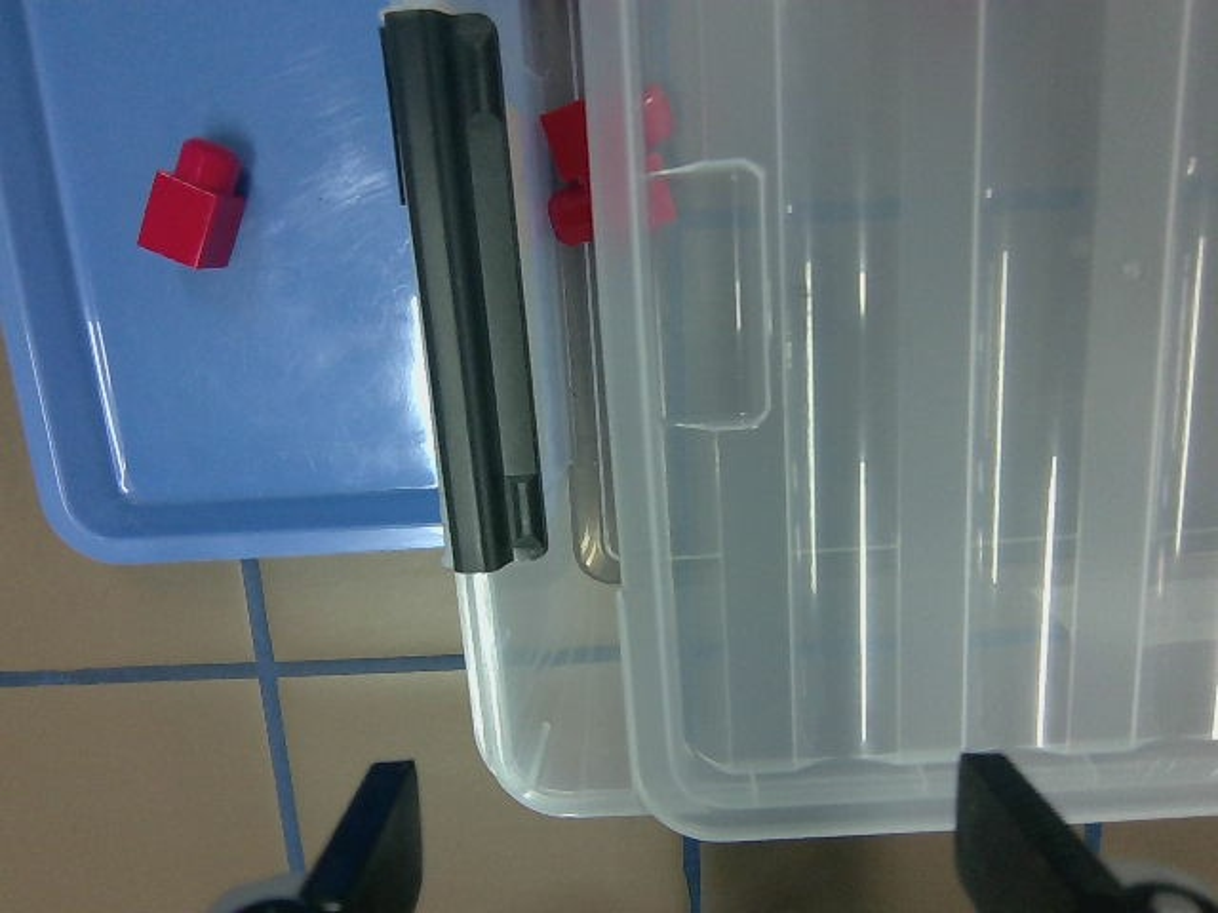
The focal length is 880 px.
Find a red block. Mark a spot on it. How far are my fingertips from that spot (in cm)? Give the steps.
Where the fingertips would meet: pixel (682, 775), depth ≈ 16.0 cm
Red block: pixel (193, 213), depth ≈ 41.5 cm
Ahead = object depth − fingertip depth = 41.5 − 16.0 = 25.5 cm
Right of the fingertips ≈ -21.2 cm
Down from the fingertips ≈ -17.2 cm
Total distance = √(ahead² + right² + down²) = √(25.5² + (-21.2)² + (-17.2)²) = 37.4 cm
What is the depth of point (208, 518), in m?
0.472
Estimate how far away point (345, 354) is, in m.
0.459
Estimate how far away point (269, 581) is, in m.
0.492
